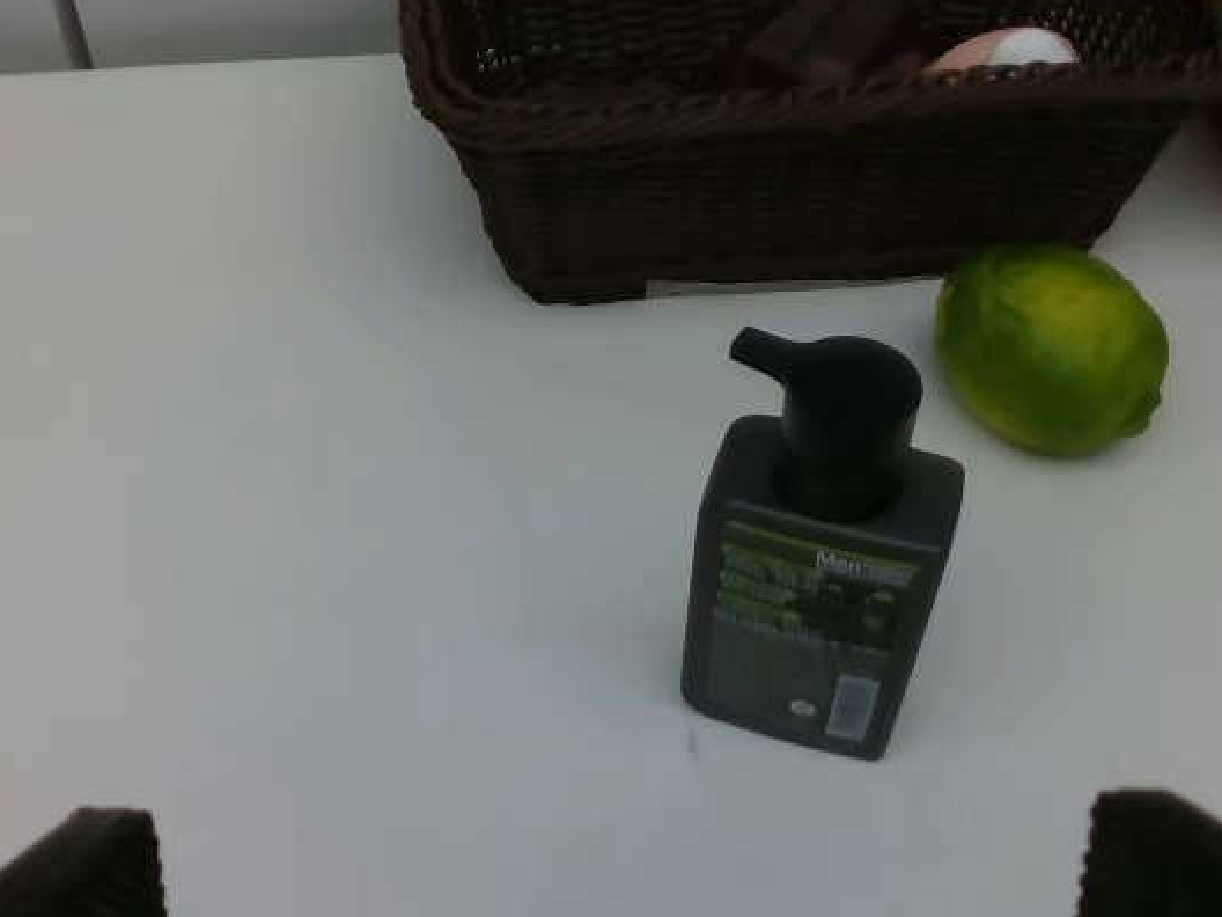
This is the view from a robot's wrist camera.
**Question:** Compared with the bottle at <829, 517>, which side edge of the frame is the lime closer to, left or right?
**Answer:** right

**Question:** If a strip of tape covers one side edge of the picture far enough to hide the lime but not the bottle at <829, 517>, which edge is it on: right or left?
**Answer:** right

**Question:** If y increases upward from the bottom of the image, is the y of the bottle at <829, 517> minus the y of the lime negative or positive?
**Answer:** negative

